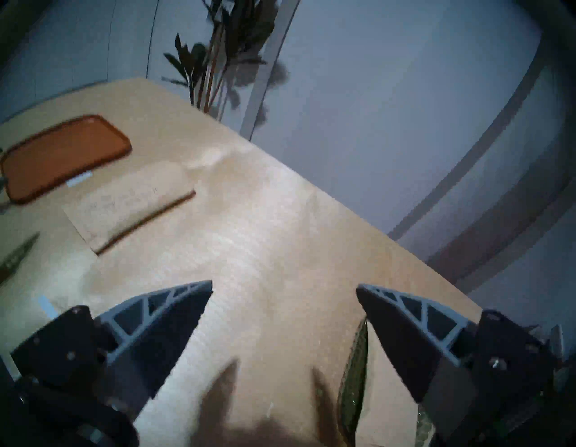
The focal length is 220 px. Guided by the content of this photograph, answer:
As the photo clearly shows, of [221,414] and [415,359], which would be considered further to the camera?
[221,414]

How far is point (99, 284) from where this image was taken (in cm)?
22.4

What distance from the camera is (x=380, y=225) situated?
4.890ft

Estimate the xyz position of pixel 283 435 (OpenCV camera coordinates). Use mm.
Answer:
(-2, 224, 195)

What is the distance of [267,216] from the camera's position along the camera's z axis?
0.394 meters

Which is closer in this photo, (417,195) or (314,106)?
(417,195)

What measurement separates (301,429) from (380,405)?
11.4cm

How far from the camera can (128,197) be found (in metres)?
0.287

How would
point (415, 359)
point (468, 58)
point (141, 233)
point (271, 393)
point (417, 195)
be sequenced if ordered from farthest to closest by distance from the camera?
1. point (417, 195)
2. point (468, 58)
3. point (141, 233)
4. point (271, 393)
5. point (415, 359)

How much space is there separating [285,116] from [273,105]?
127 millimetres

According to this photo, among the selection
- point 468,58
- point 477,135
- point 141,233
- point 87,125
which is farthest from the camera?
point 477,135

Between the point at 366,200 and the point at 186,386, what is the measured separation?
4.752ft

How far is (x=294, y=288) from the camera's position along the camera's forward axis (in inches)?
12.59

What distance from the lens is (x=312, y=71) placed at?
1304 mm

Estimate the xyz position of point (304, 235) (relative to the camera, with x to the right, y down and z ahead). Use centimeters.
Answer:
(3.5, 2.3, 39.6)

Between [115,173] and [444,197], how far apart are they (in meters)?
1.703

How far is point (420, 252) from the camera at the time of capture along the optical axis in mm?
1638

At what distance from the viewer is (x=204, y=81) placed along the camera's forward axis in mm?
1282

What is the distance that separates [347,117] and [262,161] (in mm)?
1116

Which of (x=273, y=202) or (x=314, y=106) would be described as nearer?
(x=273, y=202)

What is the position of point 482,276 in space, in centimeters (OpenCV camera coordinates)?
(143.3, 38.8, 136.8)

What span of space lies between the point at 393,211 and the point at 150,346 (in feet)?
5.045

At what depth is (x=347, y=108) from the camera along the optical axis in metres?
1.332
